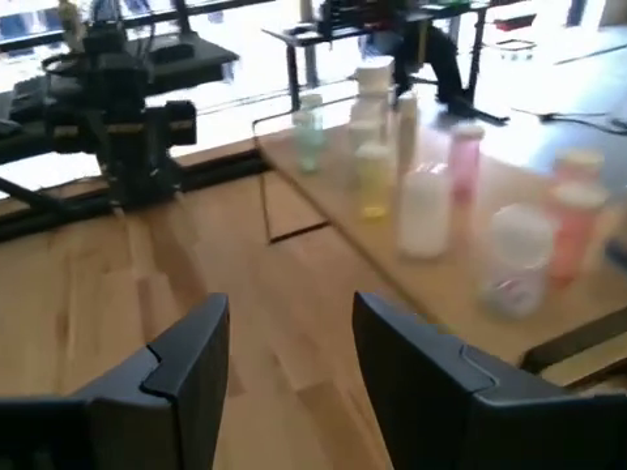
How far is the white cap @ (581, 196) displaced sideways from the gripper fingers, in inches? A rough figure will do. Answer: right 7
